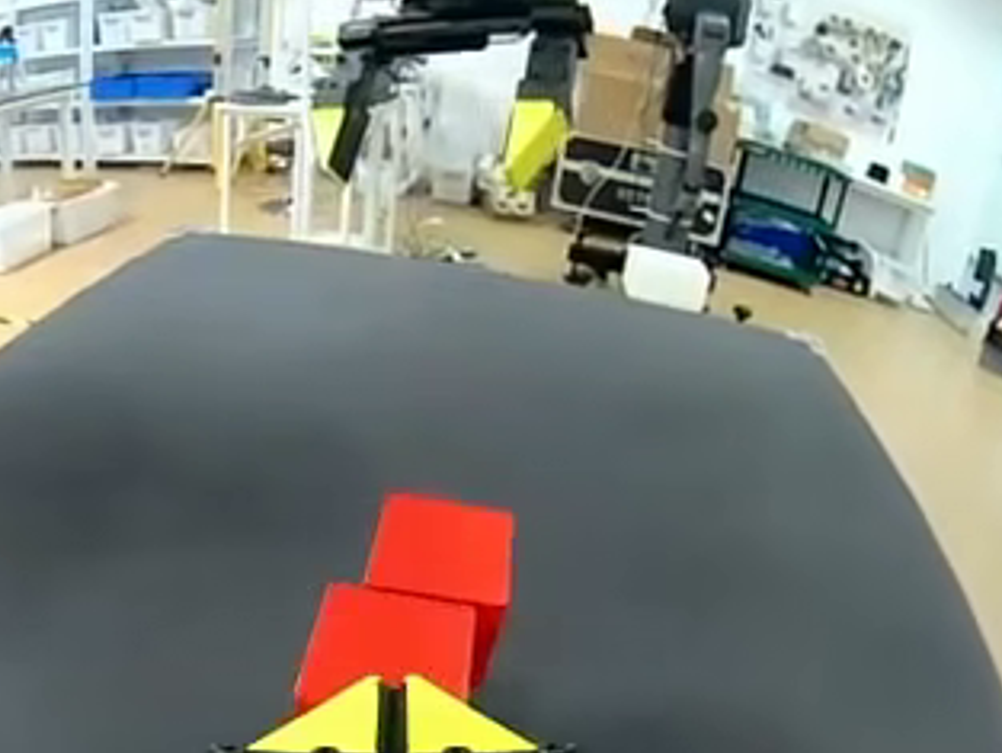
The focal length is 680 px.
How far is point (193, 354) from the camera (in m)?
0.453
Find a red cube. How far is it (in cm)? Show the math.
Pixel: (443, 549)
Endpoints: (370, 564), (506, 601)
Size in pixels = √((506 − 370)² + (601 − 564)²) = 141 px
True size ≈ 3.0 cm
Depth = focal length × true size / size in pixels = 680 × 3.0 / 141 = 14.5 cm
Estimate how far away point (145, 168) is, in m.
4.107
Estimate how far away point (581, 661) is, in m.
0.267
